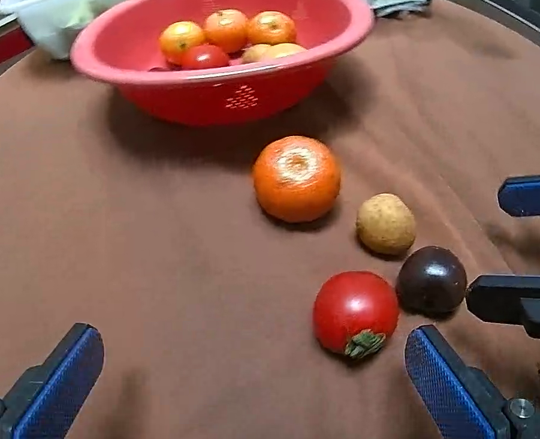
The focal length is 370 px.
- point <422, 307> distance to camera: 15.2 centimetres
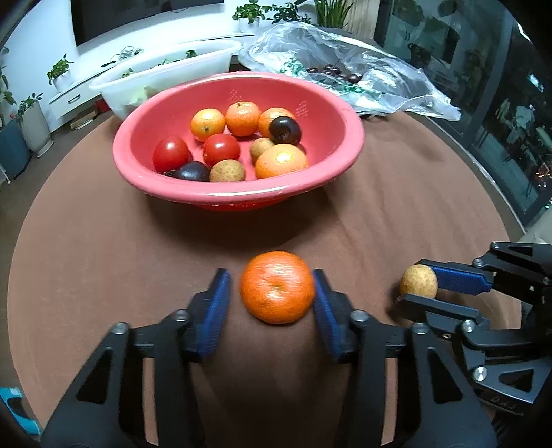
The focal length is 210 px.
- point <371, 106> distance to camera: 23.0 centimetres
